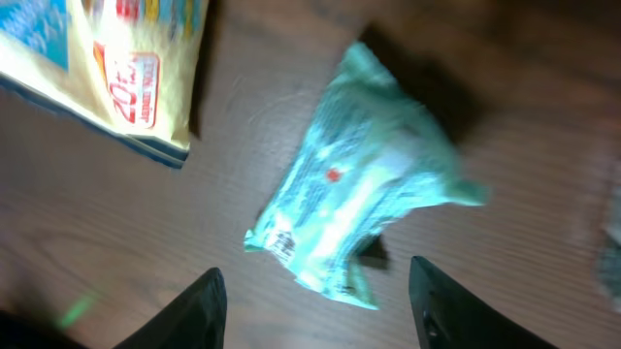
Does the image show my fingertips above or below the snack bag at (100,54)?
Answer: Below.
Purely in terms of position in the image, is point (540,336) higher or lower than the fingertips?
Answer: Lower.
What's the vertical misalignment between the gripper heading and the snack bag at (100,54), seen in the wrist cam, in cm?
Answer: 6 cm up.
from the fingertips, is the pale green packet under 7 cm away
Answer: Yes.
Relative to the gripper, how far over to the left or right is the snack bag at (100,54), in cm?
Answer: 8 cm to the left.
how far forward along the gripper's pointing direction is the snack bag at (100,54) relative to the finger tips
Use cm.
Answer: 5 cm.
